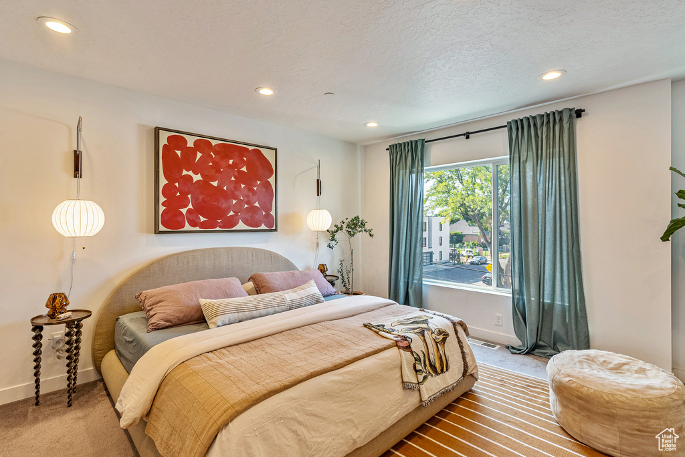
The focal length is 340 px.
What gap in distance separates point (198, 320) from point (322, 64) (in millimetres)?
2178

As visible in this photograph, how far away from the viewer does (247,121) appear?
3705 millimetres

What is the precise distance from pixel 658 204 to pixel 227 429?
136 inches

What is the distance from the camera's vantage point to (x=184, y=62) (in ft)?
7.89

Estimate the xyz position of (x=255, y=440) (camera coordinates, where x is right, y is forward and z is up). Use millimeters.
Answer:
(-353, 1373, -866)

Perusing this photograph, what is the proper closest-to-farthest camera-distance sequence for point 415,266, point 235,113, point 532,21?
point 532,21
point 235,113
point 415,266

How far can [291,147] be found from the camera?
4102 mm

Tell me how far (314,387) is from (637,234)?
2942mm

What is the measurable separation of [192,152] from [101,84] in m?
0.85

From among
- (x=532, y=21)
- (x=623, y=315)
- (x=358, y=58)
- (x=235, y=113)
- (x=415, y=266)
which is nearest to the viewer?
(x=532, y=21)

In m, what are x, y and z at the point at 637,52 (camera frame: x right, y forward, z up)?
(2.01, 2.29, 1.20)

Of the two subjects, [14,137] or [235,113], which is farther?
[235,113]

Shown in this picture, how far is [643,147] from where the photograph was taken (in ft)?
9.13

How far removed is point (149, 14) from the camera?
1858mm

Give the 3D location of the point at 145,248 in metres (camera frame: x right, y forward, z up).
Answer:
(-1.77, 3.03, -0.18)

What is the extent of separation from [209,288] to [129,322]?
0.62 metres

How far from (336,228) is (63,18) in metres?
3.29

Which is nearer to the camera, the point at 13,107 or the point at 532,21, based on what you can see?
the point at 532,21

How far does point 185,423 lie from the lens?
1483mm

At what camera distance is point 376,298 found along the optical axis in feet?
10.5

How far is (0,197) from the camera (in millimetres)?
2389

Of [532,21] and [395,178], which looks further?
[395,178]

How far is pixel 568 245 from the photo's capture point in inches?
122
